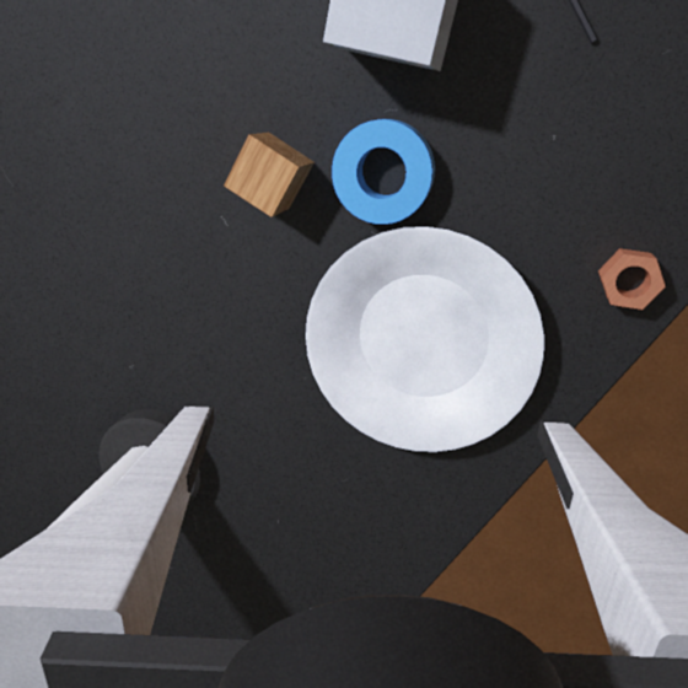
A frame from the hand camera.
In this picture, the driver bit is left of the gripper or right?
Right

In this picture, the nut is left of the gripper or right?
Right

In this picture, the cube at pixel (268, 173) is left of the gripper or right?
Left

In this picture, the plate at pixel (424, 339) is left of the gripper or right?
Right

